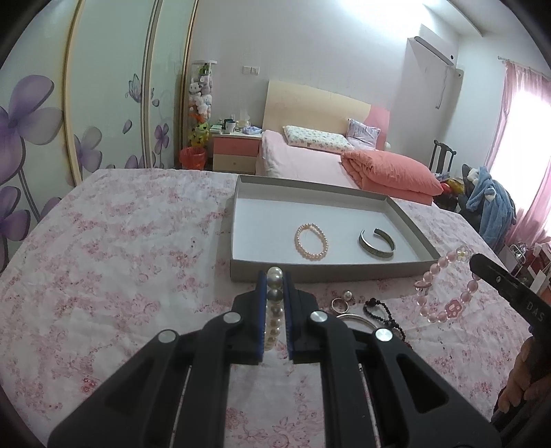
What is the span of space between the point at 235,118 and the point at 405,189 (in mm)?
1757

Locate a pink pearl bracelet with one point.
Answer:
(311, 241)

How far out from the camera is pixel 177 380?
47mm

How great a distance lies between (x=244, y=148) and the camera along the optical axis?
74.09 inches

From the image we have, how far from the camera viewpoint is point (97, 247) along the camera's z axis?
21.4 centimetres

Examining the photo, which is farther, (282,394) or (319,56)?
(319,56)

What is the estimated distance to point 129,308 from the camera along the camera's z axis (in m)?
0.165

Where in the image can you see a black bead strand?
(382, 314)

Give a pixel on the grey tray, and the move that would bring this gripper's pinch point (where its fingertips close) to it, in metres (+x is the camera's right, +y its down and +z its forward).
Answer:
(310, 272), offset (0.039, 0.017, 0.094)

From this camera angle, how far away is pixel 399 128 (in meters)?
2.188

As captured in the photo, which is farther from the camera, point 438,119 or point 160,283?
point 438,119

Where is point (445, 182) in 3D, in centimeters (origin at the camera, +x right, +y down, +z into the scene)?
(193.0, -48.5, 178.7)

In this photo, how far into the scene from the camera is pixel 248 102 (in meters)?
1.927

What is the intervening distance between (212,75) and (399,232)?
2.215m

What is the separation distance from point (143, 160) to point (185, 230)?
4.587 ft

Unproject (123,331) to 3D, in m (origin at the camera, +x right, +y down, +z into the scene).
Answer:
(-0.144, 0.101, 0.144)

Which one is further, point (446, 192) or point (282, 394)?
point (446, 192)

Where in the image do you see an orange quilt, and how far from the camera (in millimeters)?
[393, 172], 1176 millimeters

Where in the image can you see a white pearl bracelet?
(274, 303)

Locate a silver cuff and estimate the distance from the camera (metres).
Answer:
[377,243], 0.324 metres

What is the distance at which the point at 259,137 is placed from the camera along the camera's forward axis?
1838mm

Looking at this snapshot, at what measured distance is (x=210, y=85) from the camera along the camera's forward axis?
5.388ft

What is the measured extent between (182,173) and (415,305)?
1.605ft
